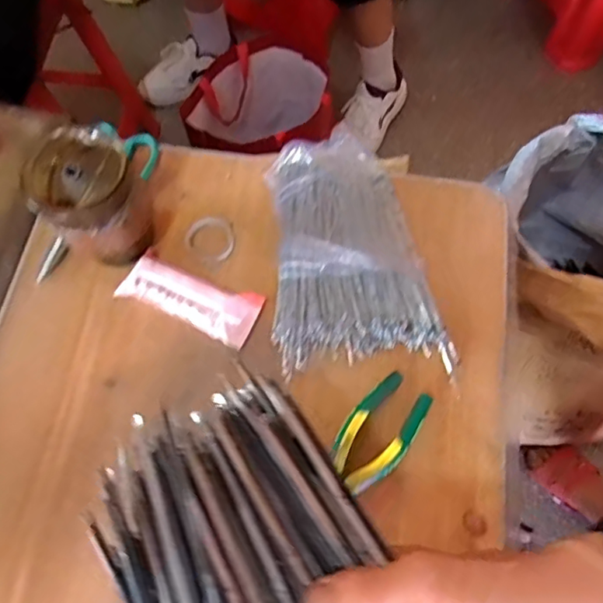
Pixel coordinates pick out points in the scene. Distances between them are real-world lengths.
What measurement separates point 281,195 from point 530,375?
0.521 metres

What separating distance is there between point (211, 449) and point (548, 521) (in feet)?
3.024

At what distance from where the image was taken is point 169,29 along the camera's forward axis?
1.398 metres

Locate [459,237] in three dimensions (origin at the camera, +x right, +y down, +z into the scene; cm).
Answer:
(16.0, -6.4, 54.1)

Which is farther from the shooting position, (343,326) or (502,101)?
(502,101)

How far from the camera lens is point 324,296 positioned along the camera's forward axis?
502 millimetres

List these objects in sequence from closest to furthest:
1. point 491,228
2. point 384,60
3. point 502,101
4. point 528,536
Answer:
point 491,228, point 528,536, point 384,60, point 502,101

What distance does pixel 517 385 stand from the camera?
33.71 inches

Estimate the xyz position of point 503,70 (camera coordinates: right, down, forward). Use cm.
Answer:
(53.2, -60.5, 141.0)

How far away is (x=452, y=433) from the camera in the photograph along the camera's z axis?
0.465m

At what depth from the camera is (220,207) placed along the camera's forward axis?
1.875ft

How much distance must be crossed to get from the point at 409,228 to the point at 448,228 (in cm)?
4.4

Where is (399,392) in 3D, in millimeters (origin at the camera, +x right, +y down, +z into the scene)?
(88, 81, 477)

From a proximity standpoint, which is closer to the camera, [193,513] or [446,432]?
[193,513]

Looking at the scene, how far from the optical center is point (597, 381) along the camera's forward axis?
80.5 centimetres

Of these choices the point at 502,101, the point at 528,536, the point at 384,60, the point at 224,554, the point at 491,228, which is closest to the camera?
the point at 224,554

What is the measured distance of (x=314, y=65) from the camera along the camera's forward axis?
3.701 ft

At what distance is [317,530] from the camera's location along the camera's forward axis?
27.7cm

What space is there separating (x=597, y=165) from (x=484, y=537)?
633 millimetres

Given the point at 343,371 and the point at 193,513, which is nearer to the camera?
the point at 193,513

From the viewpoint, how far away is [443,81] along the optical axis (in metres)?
1.416

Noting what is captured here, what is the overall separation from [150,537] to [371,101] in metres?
1.216

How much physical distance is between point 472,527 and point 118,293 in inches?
14.79
